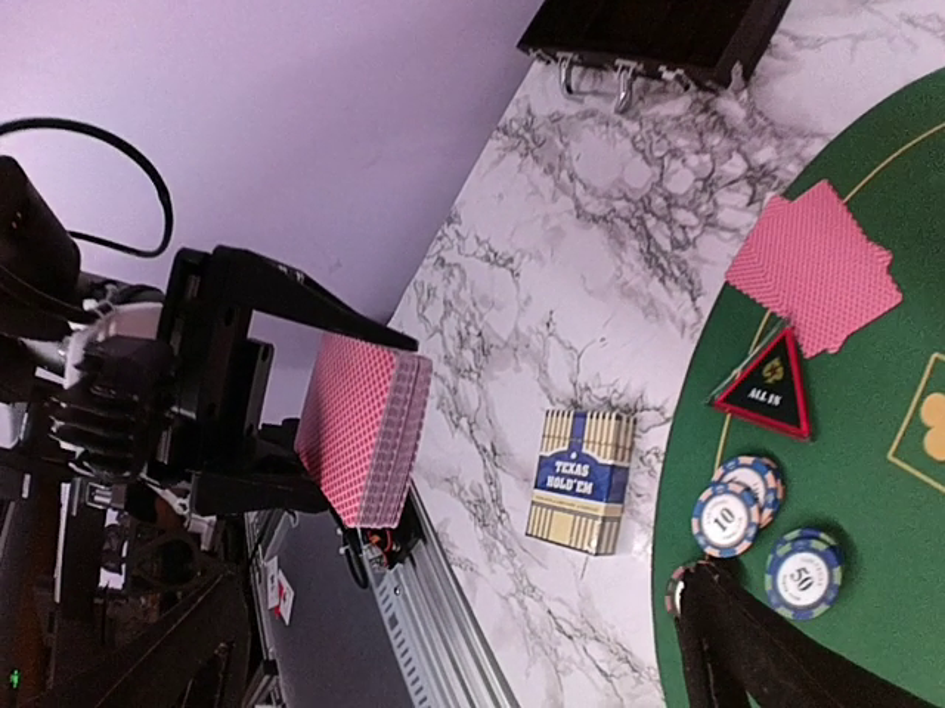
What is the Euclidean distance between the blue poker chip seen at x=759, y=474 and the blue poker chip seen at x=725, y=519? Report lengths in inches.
1.2
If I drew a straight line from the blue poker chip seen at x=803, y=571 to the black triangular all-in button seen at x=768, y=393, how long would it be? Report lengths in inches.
3.8
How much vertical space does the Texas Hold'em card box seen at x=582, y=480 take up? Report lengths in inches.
0.8
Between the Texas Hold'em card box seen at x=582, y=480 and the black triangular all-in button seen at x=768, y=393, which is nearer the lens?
black triangular all-in button
